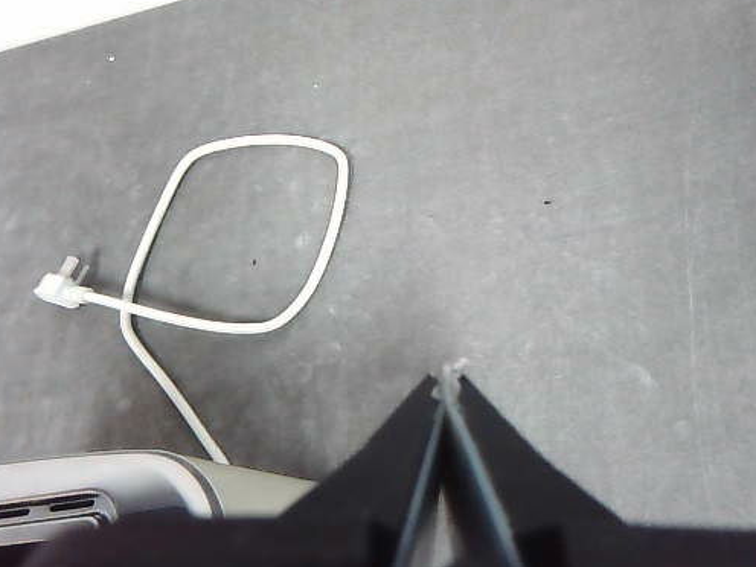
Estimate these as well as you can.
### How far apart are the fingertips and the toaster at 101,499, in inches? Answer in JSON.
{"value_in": 8.4}

